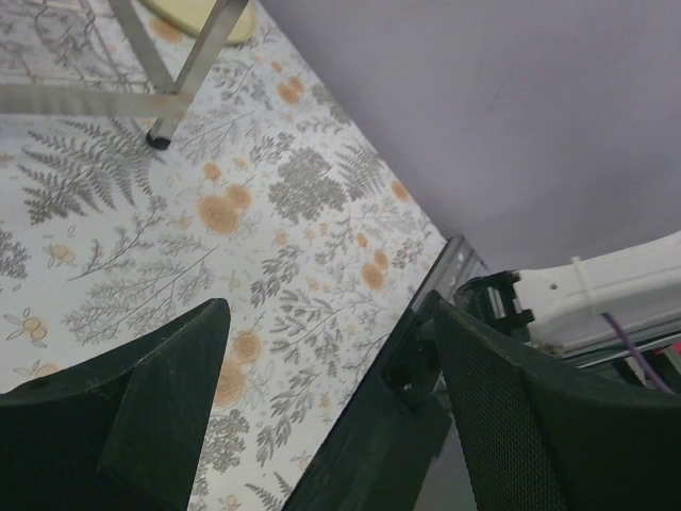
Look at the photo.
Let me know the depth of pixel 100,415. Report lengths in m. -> It's about 0.070 meters away.
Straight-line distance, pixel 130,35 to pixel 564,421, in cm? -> Just about 47.0 centimeters.
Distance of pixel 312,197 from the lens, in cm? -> 54.8 centimeters, roughly.
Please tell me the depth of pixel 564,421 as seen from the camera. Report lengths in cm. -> Maybe 6.4 centimeters.
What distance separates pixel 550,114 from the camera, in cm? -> Looks like 60.8 centimeters.
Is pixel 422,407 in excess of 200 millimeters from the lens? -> Yes
